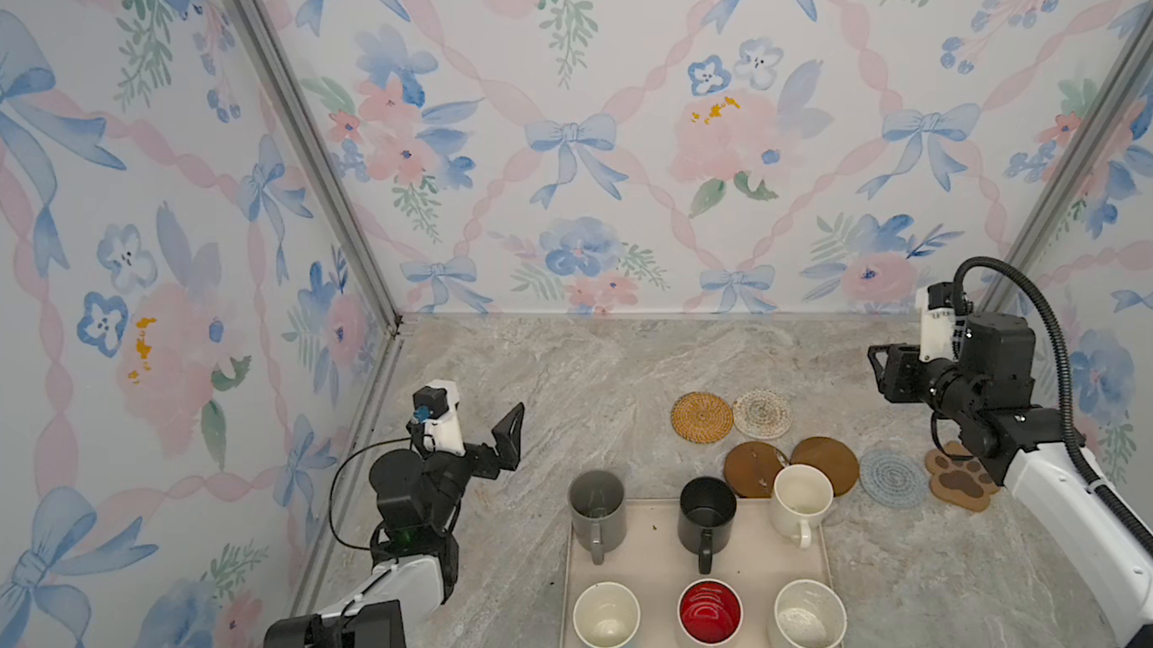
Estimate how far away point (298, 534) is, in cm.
96.5
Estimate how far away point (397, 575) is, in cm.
58.6
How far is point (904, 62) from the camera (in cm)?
89.8
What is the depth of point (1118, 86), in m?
0.883
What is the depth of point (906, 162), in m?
1.013
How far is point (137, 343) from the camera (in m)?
0.638
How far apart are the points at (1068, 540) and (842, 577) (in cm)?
42.4
